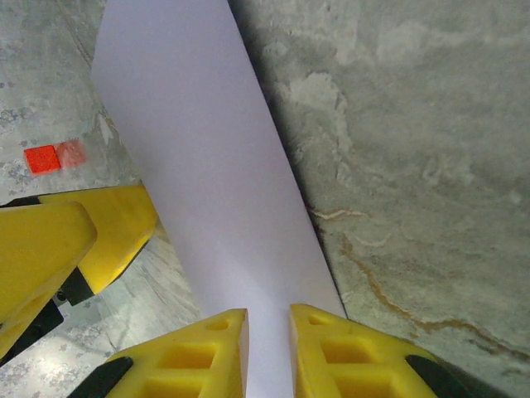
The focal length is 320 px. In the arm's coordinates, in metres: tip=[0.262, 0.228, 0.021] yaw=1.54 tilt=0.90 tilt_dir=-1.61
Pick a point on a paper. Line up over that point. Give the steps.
Paper: pixel (208, 166)
Where the gripper would land: (285, 311)
Error right in the picture ≈ -0.032 m
Error up in the picture ≈ 0.039 m
Picture right, in the arm's axes = (cos(yaw), sin(yaw)) = (cos(1.54), sin(1.54)) = (0.031, 1.000)
Picture up, in the arm's axes = (-sin(yaw), cos(yaw)) = (-1.000, 0.031)
Move = error right * picture right + error up * picture up = -0.032 * (0.031, 1.000) + 0.039 * (-1.000, 0.031) = (-0.040, -0.031) m
New position = tip + move = (0.262, 0.228) + (-0.040, -0.031) = (0.222, 0.197) m
Length of the move = sqrt((-0.040)^2 + (-0.031)^2) = 0.051 m
Already lined up (within 0.02 m)? 0.051 >= 0.02, so no
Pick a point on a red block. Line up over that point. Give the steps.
Red block: pixel (41, 158)
Where the gripper would land: (285, 311)
Error right in the picture ≈ -0.404 m
Error up in the picture ≈ -0.040 m, after correcting for the viewing angle (in raw pixels, the point is above the landing spot)
Picture right, in the arm's axes = (cos(yaw), sin(yaw)) = (cos(1.54), sin(1.54)) = (0.031, 1.000)
Picture up, in the arm's axes = (-sin(yaw), cos(yaw)) = (-1.000, 0.031)
Move = error right * picture right + error up * picture up = -0.404 * (0.031, 1.000) + (-0.040) * (-1.000, 0.031) = (0.027, -0.405) m
New position = tip + move = (0.262, 0.228) + (0.027, -0.405) = (0.289, -0.177) m
Length of the move = sqrt(0.027^2 + (-0.405)^2) = 0.406 m
Already lined up (within 0.02 m)? 0.406 >= 0.02, so no
